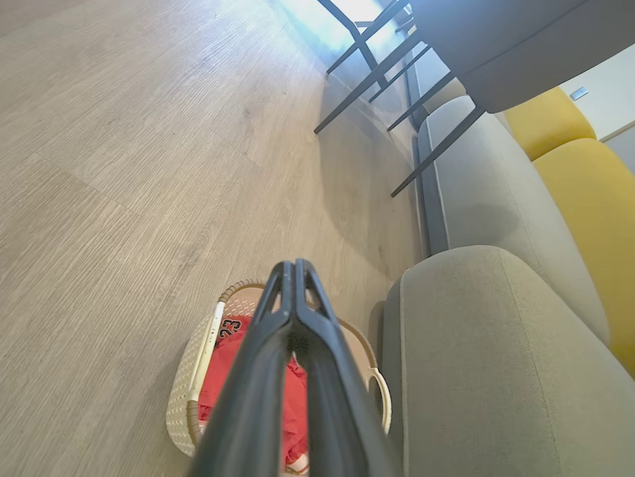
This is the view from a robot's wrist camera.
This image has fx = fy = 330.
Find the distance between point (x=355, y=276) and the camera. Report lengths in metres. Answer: Roughly 0.867 m from the viewpoint.
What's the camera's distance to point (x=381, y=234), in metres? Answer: Its depth is about 1.057 m.
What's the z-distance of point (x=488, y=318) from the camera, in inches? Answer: It's roughly 23.0 in from the lens.
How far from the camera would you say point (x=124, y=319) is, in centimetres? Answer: Looks like 44.9 cm.
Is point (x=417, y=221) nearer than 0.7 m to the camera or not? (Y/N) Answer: N
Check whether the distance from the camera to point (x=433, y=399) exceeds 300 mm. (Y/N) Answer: Y
